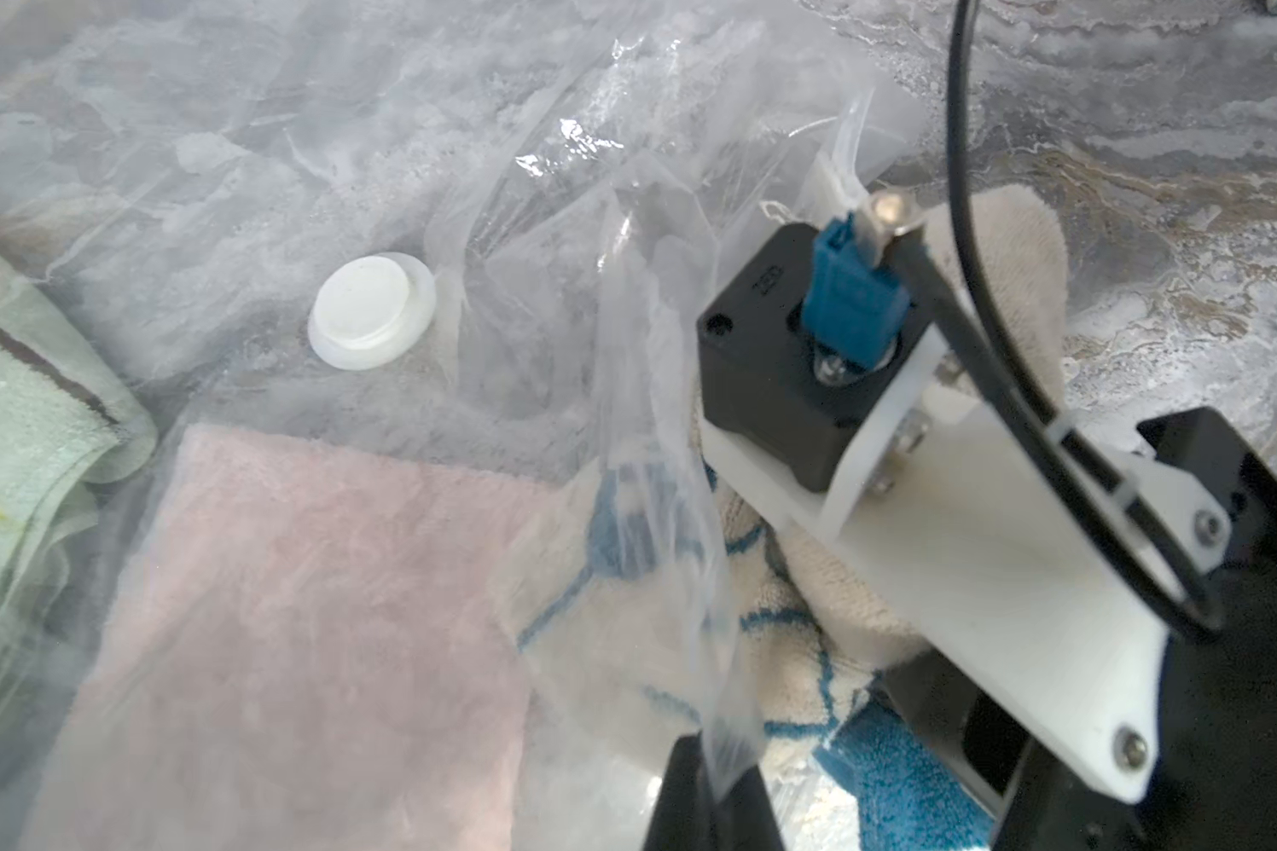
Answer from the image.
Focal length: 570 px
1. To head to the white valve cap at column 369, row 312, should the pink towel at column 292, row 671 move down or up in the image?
Up.
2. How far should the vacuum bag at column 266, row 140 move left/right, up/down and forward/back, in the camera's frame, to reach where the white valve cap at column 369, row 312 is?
Right by 0.059 metres, down by 0.080 metres, back by 0.017 metres.
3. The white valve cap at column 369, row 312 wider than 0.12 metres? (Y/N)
N.
